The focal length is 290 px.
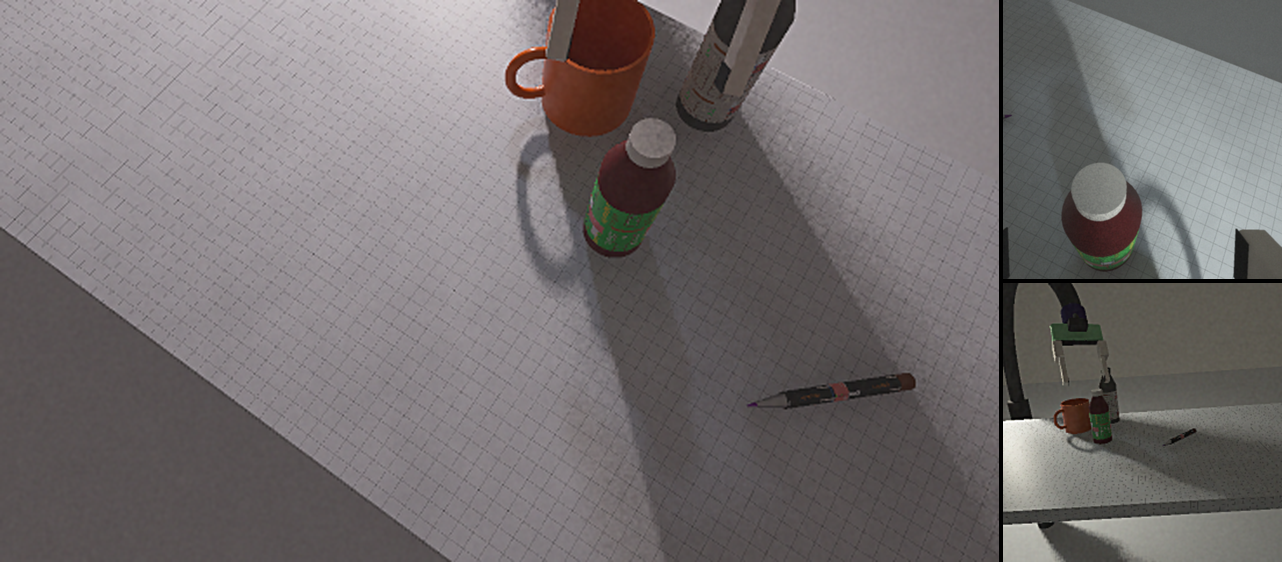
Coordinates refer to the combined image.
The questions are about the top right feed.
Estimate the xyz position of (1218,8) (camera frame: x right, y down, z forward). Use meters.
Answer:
(0.412, -0.712, 1.569)

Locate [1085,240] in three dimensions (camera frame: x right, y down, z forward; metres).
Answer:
(-0.035, 0.062, 0.181)

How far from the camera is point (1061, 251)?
11.04 inches

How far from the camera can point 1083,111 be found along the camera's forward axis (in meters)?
0.363

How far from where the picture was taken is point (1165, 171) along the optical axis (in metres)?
0.330

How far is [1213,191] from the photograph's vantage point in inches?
12.70

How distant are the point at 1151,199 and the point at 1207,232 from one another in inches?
2.66

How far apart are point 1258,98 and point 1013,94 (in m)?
0.322

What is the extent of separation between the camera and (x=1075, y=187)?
160 mm

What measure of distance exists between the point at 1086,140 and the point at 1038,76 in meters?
0.116

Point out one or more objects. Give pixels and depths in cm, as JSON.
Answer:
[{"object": "bottle", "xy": [1104, 222], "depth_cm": 17.1}]

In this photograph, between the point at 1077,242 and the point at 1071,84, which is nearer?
the point at 1077,242

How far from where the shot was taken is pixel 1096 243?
181mm

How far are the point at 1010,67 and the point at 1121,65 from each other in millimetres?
146

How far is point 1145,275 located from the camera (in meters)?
0.275

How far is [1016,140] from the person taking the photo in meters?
0.336
